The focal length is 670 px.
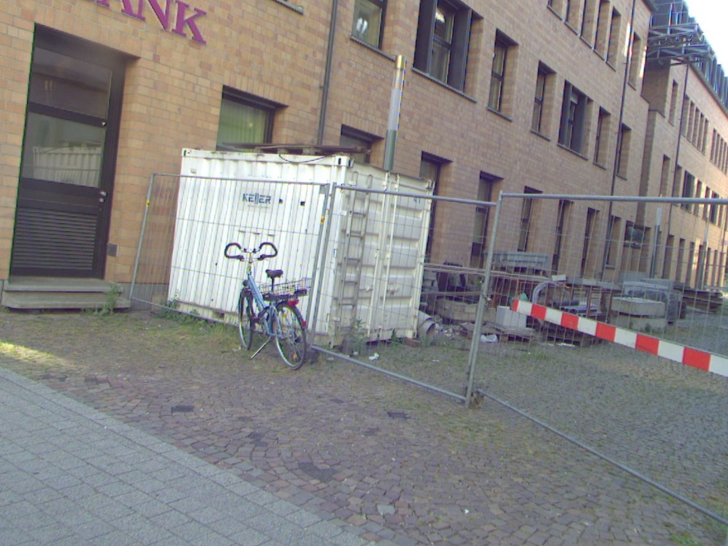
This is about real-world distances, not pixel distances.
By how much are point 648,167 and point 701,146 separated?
11.5 meters

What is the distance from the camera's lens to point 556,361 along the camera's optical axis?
32.1 feet

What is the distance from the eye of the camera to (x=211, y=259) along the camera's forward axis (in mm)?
9531

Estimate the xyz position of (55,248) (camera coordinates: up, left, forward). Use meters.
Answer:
(0.33, 4.26, 9.47)

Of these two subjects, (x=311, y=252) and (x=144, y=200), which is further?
(x=144, y=200)

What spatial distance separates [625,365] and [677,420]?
134 inches

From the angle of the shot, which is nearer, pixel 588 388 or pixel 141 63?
pixel 588 388

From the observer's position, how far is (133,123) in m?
9.74

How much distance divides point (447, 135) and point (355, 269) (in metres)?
8.59

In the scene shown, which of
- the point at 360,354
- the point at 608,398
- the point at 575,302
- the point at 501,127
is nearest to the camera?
the point at 608,398

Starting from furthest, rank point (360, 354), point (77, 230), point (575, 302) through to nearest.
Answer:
1. point (575, 302)
2. point (77, 230)
3. point (360, 354)

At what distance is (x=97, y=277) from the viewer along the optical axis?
997 cm

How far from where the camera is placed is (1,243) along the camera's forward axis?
28.1 ft

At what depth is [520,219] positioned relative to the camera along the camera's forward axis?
66.8ft

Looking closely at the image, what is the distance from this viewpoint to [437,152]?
52.9 ft

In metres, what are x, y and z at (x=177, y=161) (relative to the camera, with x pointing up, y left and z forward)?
(1.65, 2.85, 10.36)

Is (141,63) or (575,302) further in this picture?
(575,302)

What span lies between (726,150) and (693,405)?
46.9 m

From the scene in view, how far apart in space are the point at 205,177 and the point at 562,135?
53.2 feet

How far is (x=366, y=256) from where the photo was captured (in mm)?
8855

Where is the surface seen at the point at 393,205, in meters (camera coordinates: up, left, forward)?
(0.90, -0.42, 9.21)

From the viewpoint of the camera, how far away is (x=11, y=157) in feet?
27.9

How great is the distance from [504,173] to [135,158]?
1193 cm
